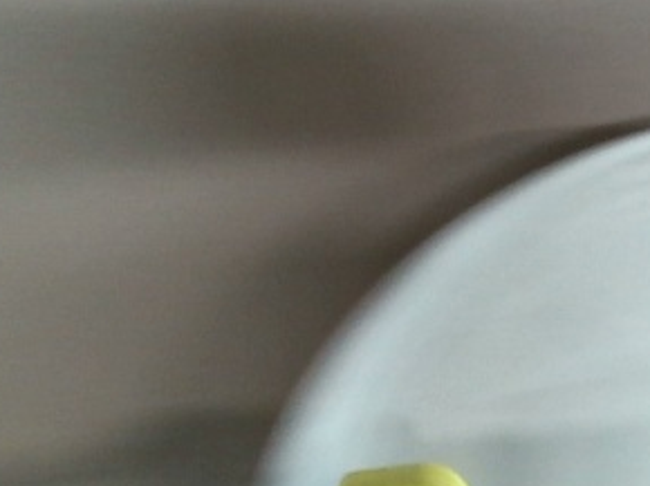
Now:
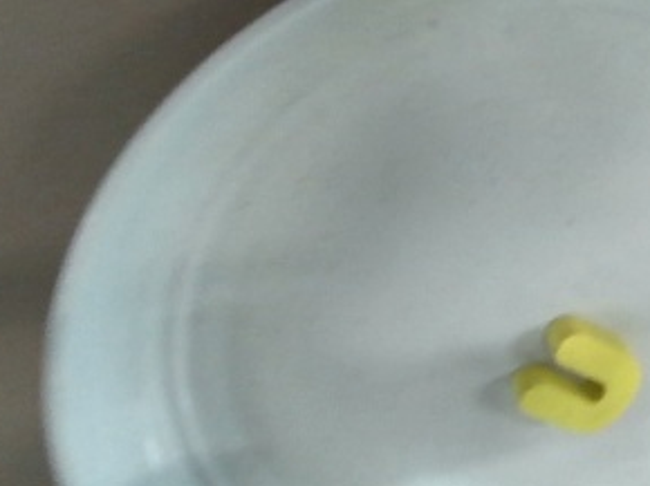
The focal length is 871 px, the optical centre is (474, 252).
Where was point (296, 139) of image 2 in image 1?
[504, 285]
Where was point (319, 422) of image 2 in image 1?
out of view
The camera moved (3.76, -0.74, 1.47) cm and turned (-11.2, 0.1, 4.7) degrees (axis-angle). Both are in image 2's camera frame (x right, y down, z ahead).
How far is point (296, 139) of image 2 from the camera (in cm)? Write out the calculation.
In image 1: (504, 285)
Lens distortion: small
With the camera's turn undone = (504, 285) rotated by (11.2, -0.1, -4.7) degrees = (498, 111)
Disparity in x = 498 − 296 = 202 px
Pixels from centre = 498 − 474 = 24 px
Depth = (focal length × move right − pixels from centre × move ahead) / disparity = (871 × 3.76 − 24 × 1.47) / 202 = (3274.96 − 35.28) / 202 = 3239.68 / 202 = 16.0 cm
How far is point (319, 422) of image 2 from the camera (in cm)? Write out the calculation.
In image 1: out of view, so can't triangulate
Depth ≈ 19.1 cm
